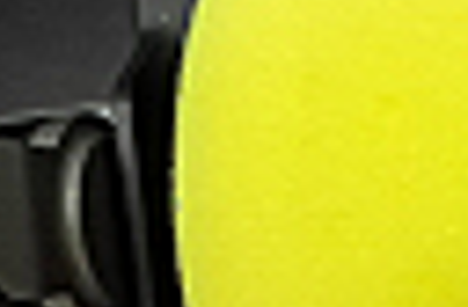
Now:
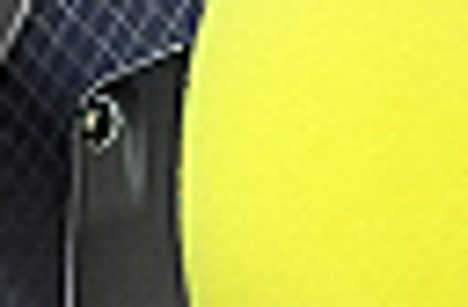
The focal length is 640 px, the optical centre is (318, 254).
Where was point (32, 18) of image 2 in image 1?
out of view
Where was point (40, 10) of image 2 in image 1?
out of view
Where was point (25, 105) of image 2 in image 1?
out of view
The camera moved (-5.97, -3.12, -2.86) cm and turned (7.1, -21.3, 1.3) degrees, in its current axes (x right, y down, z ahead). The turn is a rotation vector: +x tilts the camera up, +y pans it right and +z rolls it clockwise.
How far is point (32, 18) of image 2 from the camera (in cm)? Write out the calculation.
In image 1: out of view, so can't triangulate
Depth ≈ 104.5 cm
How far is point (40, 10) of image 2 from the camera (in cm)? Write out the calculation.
In image 1: out of view, so can't triangulate
Depth ≈ 103.8 cm
